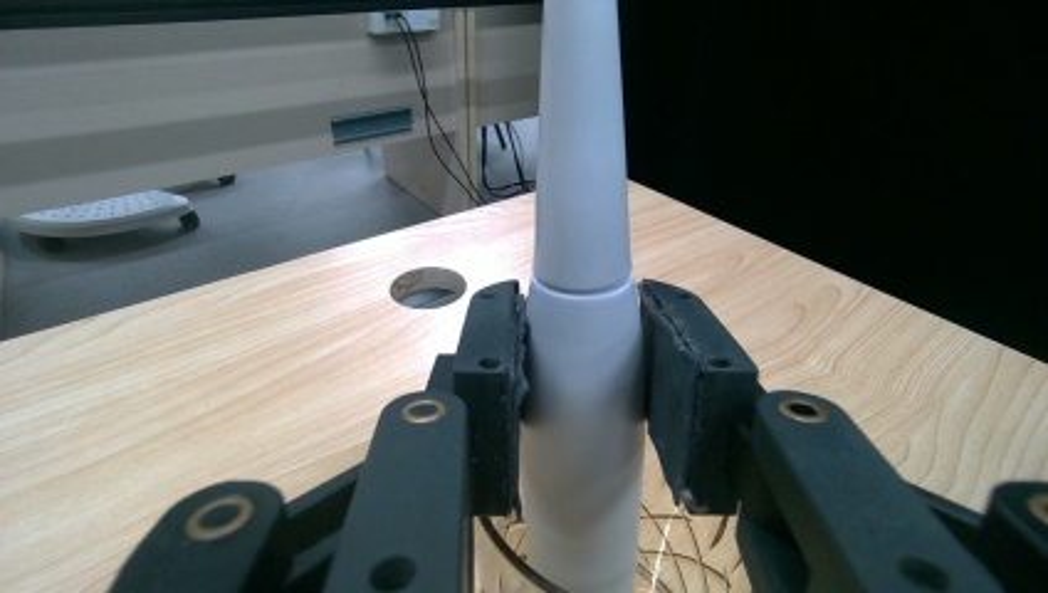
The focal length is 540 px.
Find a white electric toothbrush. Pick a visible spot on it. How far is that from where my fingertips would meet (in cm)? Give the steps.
Where the fingertips would meet: at (573, 327), depth ~ 11.2 cm
White electric toothbrush: at (584, 426), depth ~ 9.3 cm
Forward = object depth - fingertip depth = 9.3 - 11.2 = -1.9 cm
Right of the fingertips ~ 0.0 cm
Down from the fingertips ~ 1.6 cm
Distance = sqrt(forward**2 + right**2 + down**2) = sqrt((-1.9)**2 + 0.0**2 + 1.6**2) = 2.5 cm
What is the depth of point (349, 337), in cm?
30.3
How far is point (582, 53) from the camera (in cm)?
8.3
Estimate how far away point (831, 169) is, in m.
1.00
